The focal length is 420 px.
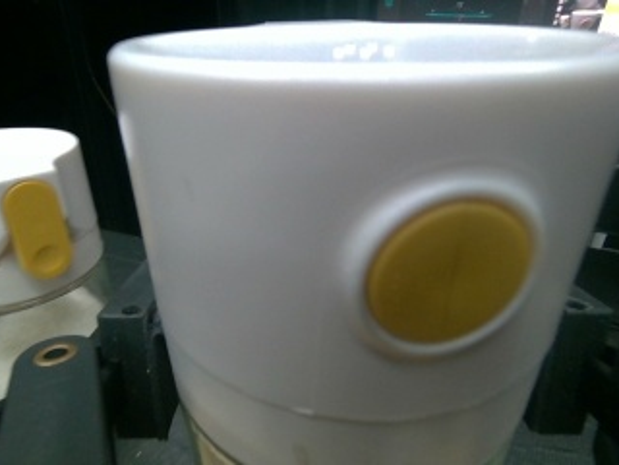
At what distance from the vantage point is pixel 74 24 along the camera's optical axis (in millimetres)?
1267

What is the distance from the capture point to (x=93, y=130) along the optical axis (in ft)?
4.585

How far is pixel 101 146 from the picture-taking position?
143.8 cm

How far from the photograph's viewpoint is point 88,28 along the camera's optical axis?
1.309 meters

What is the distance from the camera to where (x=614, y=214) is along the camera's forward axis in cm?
78.1

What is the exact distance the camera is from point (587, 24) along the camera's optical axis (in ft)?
4.823

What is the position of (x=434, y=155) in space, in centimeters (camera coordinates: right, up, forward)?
(1.2, 0.8, 4.2)

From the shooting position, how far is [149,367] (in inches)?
2.79

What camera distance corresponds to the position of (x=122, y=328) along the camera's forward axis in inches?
2.77

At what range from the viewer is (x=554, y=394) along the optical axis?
0.257 ft
